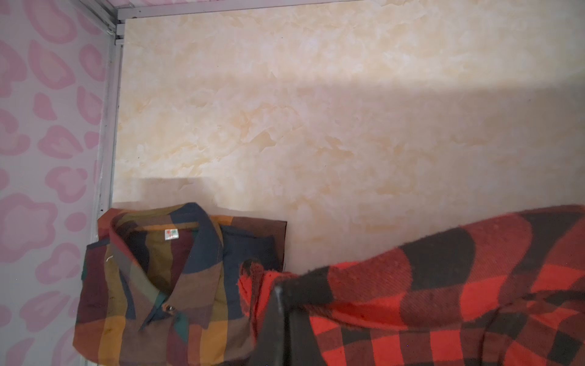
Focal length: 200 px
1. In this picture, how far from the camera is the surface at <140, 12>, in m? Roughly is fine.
It's 0.39 m away.
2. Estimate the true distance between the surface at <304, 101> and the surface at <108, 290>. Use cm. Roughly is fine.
They're about 40 cm apart.
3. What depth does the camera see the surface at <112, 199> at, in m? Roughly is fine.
0.35 m or so.
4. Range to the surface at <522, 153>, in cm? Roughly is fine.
30 cm or so.
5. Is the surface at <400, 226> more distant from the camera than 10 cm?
yes
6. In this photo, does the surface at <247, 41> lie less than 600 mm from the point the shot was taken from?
yes
